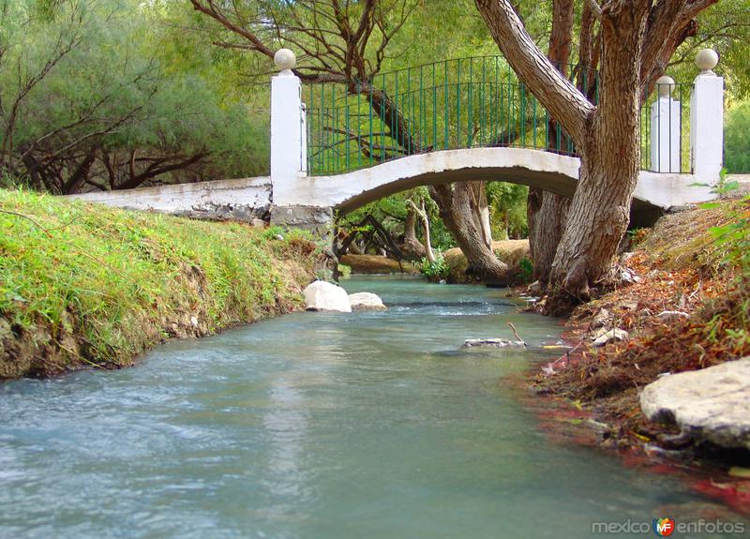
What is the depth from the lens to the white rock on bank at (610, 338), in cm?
438.1
